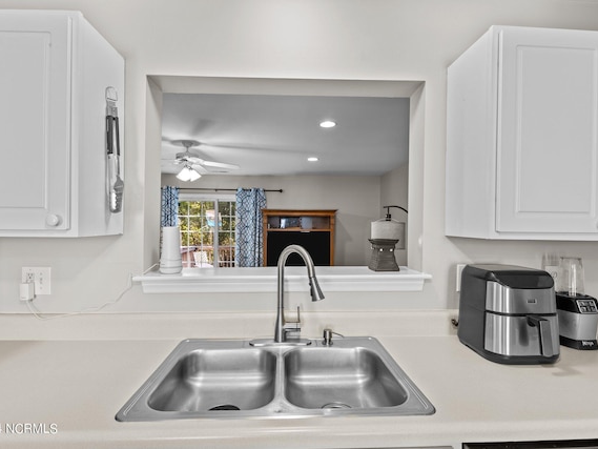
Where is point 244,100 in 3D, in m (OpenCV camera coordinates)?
(-0.42, -0.96, 2.90)

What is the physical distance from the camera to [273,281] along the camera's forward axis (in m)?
1.51

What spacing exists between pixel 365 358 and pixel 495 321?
458mm

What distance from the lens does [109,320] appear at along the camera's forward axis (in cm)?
146

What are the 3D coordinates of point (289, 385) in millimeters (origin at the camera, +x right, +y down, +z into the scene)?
(-33, 571, 1328)

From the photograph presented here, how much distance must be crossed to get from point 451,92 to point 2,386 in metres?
1.79

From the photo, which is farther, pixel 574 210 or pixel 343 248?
pixel 343 248

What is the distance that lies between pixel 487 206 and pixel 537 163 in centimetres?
22

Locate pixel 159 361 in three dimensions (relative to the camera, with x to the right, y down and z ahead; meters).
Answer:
(-0.46, 0.45, 1.24)

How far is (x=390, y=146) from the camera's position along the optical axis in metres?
4.47

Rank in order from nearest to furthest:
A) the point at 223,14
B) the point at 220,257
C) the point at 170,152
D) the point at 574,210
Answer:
the point at 574,210 < the point at 223,14 < the point at 170,152 < the point at 220,257

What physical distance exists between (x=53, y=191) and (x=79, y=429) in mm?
673

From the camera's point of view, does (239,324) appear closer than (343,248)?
Yes

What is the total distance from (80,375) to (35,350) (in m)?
0.36

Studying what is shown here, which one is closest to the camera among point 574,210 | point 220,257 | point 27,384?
point 27,384

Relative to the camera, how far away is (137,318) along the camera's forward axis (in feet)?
4.80

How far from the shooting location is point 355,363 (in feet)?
4.50

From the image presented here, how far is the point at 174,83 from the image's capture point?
157cm

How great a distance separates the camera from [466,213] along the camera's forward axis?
4.50 feet

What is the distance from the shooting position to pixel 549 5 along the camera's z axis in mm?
1543

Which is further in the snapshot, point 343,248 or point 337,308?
point 343,248

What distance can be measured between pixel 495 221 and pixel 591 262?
73 cm

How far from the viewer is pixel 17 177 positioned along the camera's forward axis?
113cm
